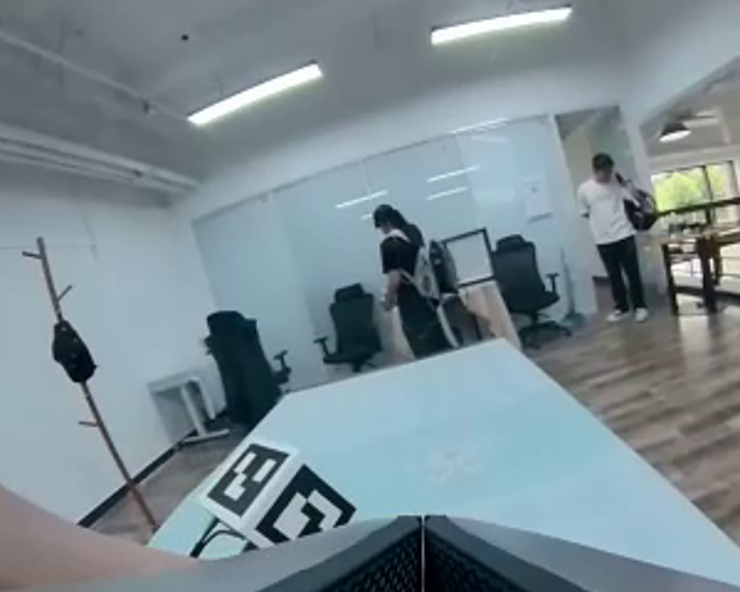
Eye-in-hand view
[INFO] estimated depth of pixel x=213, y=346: 3.08 metres
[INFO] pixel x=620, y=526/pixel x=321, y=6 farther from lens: pixel x=321, y=6
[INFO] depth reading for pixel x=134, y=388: 3.08 metres
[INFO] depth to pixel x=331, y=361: 3.60 metres
